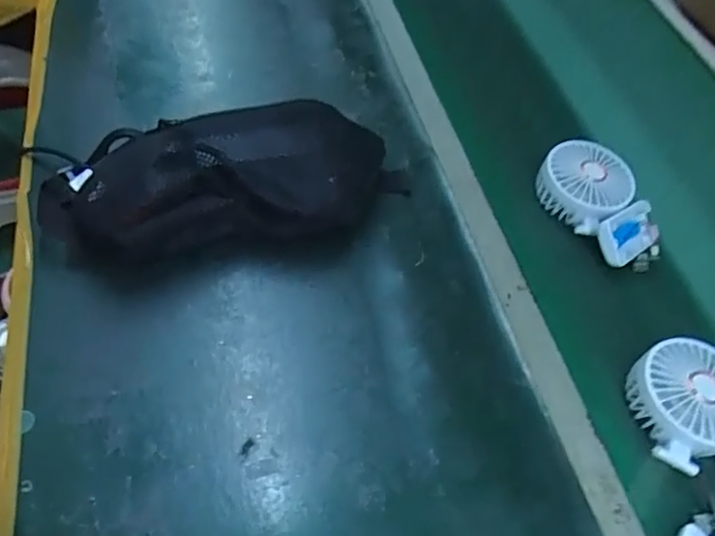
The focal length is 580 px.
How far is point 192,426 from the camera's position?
0.420 meters

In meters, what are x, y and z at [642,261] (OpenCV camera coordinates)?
(0.268, -0.006, 0.561)

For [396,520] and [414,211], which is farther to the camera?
[414,211]

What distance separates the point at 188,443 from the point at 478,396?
22.4cm

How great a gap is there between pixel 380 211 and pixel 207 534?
301 mm

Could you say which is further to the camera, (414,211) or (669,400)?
(414,211)

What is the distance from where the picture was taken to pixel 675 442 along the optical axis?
1.460 ft

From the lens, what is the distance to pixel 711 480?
0.443 meters

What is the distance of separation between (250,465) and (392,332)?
0.154m

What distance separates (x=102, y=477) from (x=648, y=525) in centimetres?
38.9

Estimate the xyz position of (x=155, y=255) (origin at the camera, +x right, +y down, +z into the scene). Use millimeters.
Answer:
(-168, -10, 471)

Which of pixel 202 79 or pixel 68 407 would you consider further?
pixel 202 79

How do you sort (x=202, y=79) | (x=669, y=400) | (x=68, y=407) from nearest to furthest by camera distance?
(x=68, y=407) → (x=669, y=400) → (x=202, y=79)

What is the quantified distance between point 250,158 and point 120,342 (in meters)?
0.188

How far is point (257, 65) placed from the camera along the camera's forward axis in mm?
643

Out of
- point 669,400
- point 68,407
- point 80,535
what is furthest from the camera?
point 669,400

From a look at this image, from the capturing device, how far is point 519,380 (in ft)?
1.547

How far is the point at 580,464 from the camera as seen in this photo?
1.457 feet

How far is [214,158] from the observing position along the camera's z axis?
1.542ft

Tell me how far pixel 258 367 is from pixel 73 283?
16.9 centimetres

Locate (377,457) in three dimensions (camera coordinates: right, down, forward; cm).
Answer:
(1.5, 13.8, 42.4)

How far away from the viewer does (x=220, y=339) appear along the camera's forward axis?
0.461 meters

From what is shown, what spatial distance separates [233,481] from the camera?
40.3 centimetres
